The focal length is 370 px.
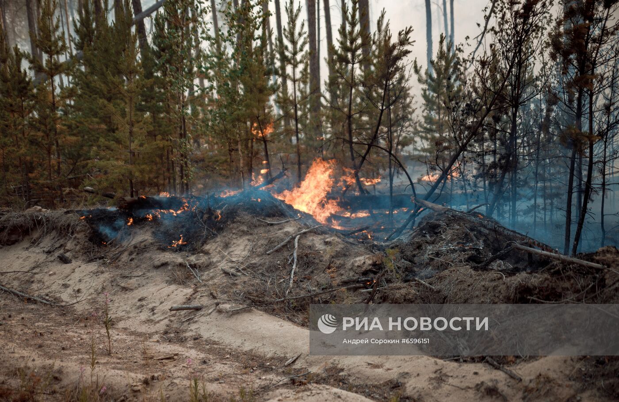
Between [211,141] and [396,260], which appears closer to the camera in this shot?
[396,260]

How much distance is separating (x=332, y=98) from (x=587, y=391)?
52.6 feet

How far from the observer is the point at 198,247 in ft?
27.1

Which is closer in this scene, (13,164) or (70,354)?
(70,354)

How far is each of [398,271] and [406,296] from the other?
96 cm

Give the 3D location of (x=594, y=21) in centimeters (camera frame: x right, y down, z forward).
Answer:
(562, -355, 736)

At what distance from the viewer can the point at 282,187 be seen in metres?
13.5

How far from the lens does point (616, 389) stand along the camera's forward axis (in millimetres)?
2748

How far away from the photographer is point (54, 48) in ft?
37.4

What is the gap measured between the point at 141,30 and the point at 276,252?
13.0 m

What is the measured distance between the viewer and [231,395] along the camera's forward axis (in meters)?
3.36

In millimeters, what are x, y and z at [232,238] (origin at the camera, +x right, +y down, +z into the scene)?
(-1688, 827, 8195)

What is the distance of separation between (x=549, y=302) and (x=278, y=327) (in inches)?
130

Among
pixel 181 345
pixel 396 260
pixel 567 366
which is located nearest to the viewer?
pixel 567 366

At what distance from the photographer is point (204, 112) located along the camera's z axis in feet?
42.7

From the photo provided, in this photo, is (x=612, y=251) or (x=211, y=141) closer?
(x=612, y=251)

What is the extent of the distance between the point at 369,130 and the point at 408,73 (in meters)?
5.45

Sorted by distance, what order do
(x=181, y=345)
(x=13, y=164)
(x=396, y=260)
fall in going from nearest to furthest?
(x=181, y=345)
(x=396, y=260)
(x=13, y=164)

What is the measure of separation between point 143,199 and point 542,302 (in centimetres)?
883

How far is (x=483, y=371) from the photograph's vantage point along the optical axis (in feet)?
11.3

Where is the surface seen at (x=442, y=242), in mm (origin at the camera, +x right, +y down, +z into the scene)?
(2405, 742, 6719)

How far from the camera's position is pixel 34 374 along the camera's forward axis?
145 inches

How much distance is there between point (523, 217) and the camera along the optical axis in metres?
17.4
